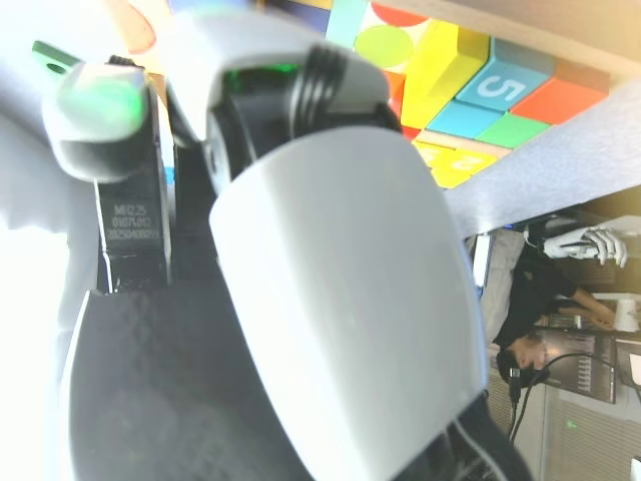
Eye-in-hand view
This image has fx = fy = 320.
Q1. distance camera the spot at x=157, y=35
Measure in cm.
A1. ~14 centimetres

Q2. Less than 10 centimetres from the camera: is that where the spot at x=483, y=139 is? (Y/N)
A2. N

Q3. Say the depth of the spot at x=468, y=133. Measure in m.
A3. ~0.20 metres

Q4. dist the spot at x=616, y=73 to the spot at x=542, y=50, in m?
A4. ~0.04 metres

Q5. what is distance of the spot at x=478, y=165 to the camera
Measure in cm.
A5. ~24 centimetres

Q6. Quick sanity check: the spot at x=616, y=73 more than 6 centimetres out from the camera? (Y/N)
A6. Y

